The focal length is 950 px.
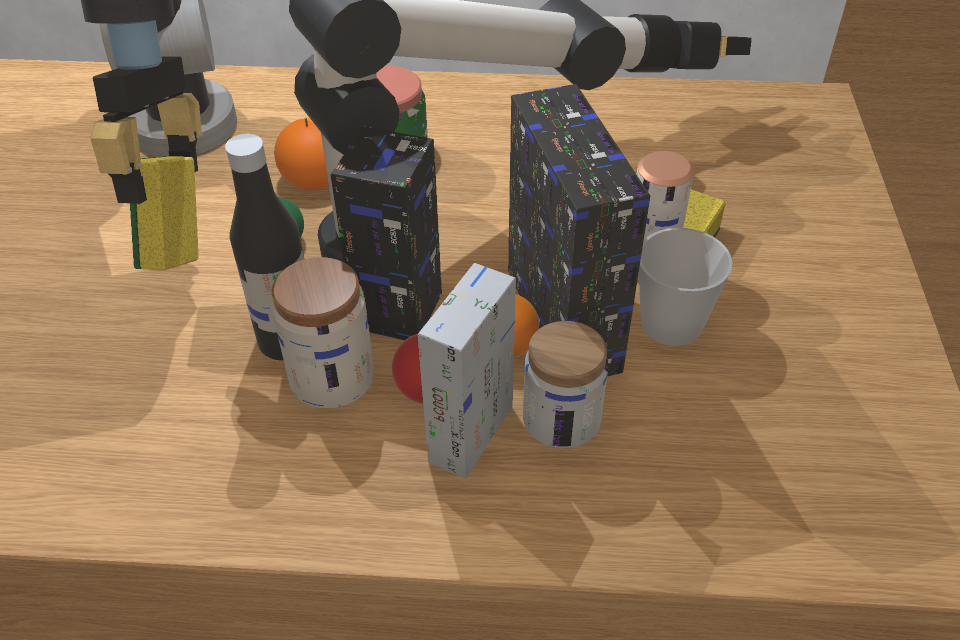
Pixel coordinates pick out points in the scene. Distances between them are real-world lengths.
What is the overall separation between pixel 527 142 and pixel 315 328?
0.242 m

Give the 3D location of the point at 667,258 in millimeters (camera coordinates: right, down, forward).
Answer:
(183, -60, 931)

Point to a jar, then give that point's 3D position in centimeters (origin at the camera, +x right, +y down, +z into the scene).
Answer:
(323,332), at (-13.1, 1.0, 79.9)

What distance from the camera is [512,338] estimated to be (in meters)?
0.802

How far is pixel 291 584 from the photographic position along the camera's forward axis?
775 mm

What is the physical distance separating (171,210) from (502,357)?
34.8cm

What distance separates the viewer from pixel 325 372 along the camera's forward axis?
0.833 meters

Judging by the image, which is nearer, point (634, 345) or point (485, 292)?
point (485, 292)

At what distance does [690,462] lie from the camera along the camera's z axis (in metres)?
0.832

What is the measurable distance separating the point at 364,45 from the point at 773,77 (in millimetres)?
793

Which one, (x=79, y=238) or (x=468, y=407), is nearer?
(x=468, y=407)

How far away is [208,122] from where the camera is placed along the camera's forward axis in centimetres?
113.0

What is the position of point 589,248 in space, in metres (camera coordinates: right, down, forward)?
(0.088, -0.058, 0.769)

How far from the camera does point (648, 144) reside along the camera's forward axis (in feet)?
3.778

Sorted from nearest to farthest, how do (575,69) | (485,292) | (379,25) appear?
(485,292)
(379,25)
(575,69)

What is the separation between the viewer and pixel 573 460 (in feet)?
2.738

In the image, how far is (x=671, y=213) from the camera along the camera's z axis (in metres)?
0.915

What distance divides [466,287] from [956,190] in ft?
7.153

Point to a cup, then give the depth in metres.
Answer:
[680, 269], 0.938 metres
